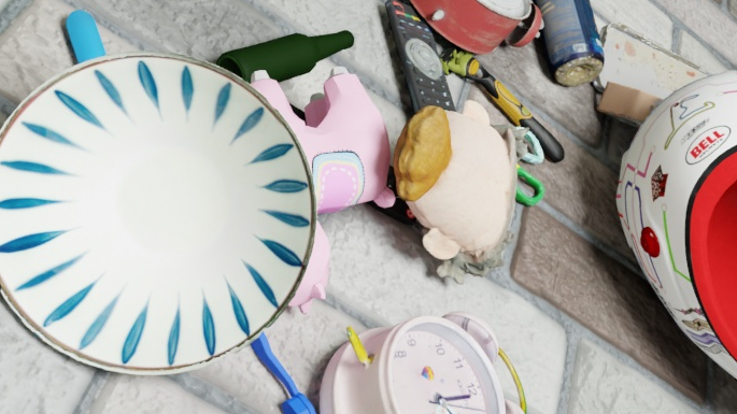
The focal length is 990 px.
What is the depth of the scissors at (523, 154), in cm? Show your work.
Opposite edges: (471, 101), (534, 205)
True span across the view ≈ 10.2 cm
Span in the image = √((534 − 471)² + (205 − 101)²) = 122 px
Depth = focal length × true span / span in the image = 990 × 10.2 / 122 = 82.8 cm
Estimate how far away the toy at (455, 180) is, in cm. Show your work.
Opposite edges: (463, 108), (461, 282)
True span across the view ≈ 12.5 cm
Span in the image = √((463 − 461)² + (282 − 108)²) = 174 px
Depth = focal length × true span / span in the image = 990 × 12.5 / 174 = 71.1 cm
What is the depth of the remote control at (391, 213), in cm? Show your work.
Opposite edges: (292, 108), (419, 228)
True span across the view ≈ 12.9 cm
Span in the image = √((419 − 292)² + (228 − 108)²) = 175 px
Depth = focal length × true span / span in the image = 990 × 12.9 / 175 = 73.0 cm
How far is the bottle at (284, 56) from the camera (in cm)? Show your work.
Opposite edges: (226, 69), (352, 35)
True span across the view ≈ 9.7 cm
Span in the image = √((352 − 226)² + (69 − 35)²) = 131 px
Depth = focal length × true span / span in the image = 990 × 9.7 / 131 = 73.3 cm
